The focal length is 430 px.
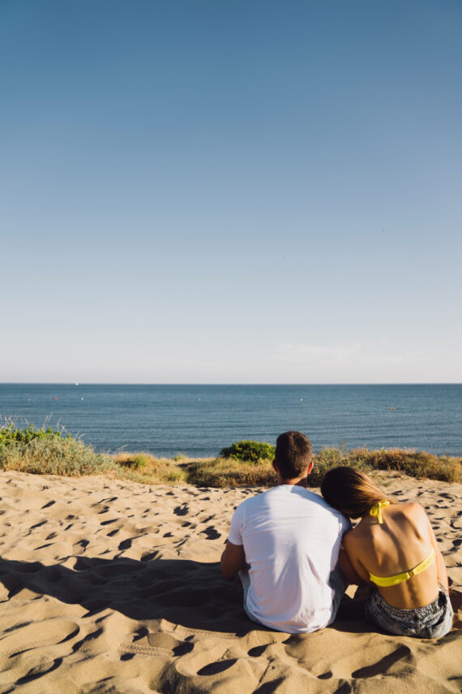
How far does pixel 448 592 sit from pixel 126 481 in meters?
7.82

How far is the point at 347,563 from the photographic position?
307cm

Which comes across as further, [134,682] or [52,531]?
[52,531]

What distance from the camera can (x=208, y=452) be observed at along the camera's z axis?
3158cm

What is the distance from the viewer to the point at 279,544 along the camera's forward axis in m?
2.87

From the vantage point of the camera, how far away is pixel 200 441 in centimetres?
3656

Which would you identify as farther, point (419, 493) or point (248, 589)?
point (419, 493)

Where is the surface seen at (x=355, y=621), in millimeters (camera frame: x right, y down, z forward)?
(941, 2072, 3227)

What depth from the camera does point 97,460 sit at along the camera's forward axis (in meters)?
10.4

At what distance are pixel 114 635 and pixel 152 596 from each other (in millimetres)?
799

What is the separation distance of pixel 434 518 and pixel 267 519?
520cm

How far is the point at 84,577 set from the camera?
4.10 meters

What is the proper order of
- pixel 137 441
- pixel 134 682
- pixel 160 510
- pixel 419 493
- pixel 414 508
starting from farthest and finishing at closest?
pixel 137 441, pixel 419 493, pixel 160 510, pixel 414 508, pixel 134 682

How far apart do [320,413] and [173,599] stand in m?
58.6

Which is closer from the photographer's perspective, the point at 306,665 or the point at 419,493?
the point at 306,665

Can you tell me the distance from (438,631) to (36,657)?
267cm

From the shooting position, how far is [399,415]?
181 feet

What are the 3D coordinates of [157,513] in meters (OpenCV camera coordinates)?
(-1.16, 2.62, 6.73)

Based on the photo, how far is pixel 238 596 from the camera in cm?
382

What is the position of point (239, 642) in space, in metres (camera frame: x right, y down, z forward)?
(0.06, 2.01, 2.90)

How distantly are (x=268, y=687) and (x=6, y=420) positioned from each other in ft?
34.0

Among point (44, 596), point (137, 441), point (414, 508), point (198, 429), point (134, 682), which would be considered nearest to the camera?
point (134, 682)

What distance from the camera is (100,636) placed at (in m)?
2.93
